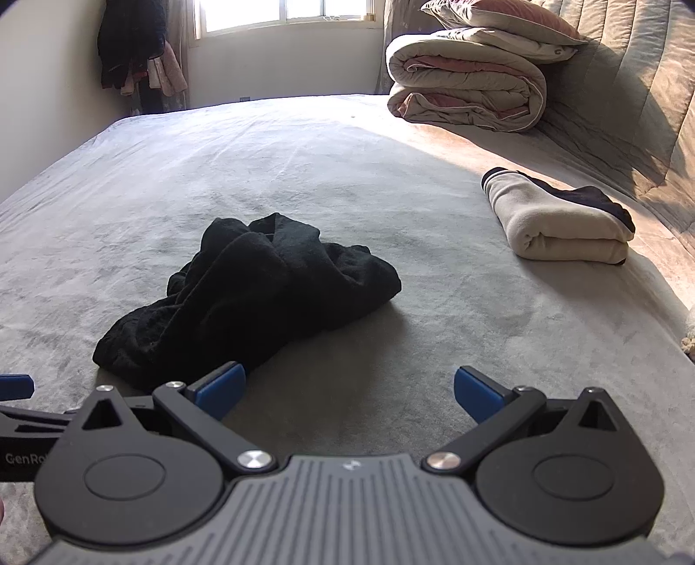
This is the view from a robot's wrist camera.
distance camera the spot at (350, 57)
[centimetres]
The depth is 177.0 centimetres.

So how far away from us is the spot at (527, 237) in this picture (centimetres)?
31.3 centimetres from the camera.

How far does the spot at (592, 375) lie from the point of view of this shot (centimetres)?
Roughly 20.6 centimetres from the viewpoint.

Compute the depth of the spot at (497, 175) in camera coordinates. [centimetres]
Estimated at 39.3 centimetres.

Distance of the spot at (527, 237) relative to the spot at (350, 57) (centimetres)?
I'd say 211.4 centimetres.

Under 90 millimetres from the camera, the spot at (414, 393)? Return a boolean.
False

